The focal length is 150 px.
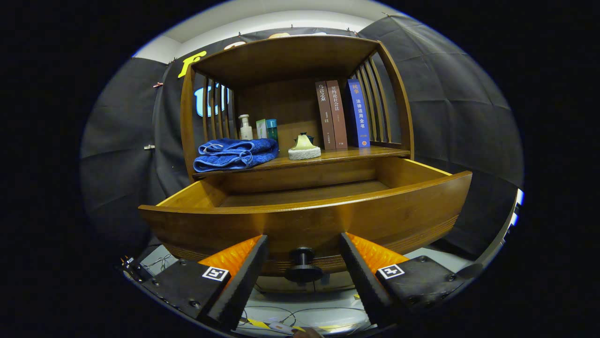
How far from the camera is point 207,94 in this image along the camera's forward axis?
0.34m

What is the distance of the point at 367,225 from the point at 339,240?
0.03 meters

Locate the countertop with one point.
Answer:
(347,153)

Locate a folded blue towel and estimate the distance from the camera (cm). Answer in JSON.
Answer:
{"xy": [235, 153], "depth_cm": 29.5}

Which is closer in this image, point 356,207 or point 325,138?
point 356,207

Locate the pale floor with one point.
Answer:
[300, 315]

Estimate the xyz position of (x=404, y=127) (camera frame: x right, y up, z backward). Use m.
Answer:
(0.237, 0.128, -0.287)

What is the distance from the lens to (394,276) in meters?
0.05

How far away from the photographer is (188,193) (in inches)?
10.11

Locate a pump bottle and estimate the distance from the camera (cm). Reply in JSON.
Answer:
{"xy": [245, 127], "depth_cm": 50.0}

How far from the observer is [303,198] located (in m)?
0.38

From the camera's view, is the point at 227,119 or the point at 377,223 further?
the point at 227,119

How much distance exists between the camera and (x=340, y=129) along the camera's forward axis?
0.46 meters

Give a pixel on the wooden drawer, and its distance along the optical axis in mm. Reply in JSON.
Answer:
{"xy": [375, 220], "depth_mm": 134}

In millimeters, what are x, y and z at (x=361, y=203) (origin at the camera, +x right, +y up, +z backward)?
(52, -29, -127)

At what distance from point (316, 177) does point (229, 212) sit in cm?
33.6

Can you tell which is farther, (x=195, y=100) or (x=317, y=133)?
(x=195, y=100)

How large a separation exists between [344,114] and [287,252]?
0.54m

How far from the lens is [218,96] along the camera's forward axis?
41.7 centimetres

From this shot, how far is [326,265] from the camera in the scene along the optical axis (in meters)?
0.14

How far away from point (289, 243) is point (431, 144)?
939 millimetres

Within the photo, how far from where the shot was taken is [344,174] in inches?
17.47
